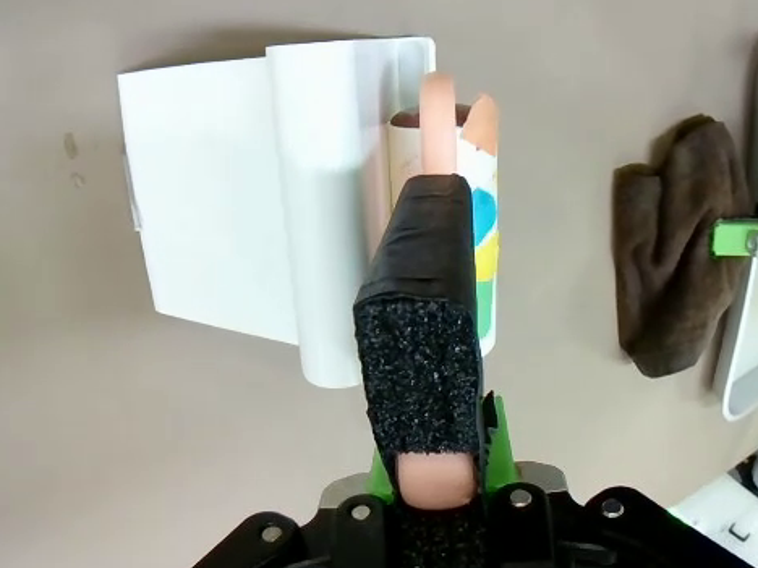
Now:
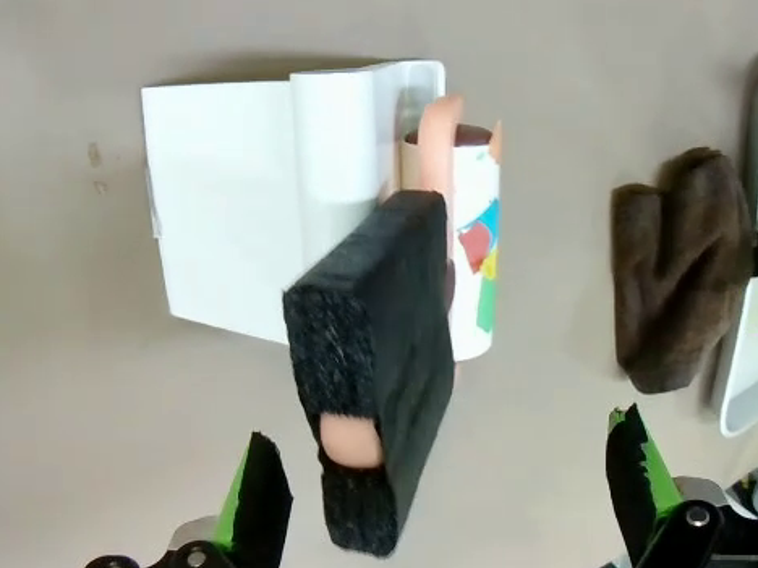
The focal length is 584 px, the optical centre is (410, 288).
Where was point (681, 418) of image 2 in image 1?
[682, 401]
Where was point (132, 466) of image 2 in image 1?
[120, 464]
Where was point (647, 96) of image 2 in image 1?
[649, 72]
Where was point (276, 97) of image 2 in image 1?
[254, 76]
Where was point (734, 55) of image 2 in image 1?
[739, 33]
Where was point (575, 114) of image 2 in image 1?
[575, 91]
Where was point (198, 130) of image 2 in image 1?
[176, 115]
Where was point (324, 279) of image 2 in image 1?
moved
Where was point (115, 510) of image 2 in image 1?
[106, 508]
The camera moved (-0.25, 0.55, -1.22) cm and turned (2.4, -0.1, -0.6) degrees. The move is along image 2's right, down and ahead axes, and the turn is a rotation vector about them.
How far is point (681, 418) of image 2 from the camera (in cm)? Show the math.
Same point in image 1: (682, 401)
Lens distortion: too large to triangulate
Depth by eye: about 50.0 cm
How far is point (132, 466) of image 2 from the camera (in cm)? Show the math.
Same point in image 1: (120, 464)
Lens distortion: too large to triangulate
Depth by eye: about 26.7 cm
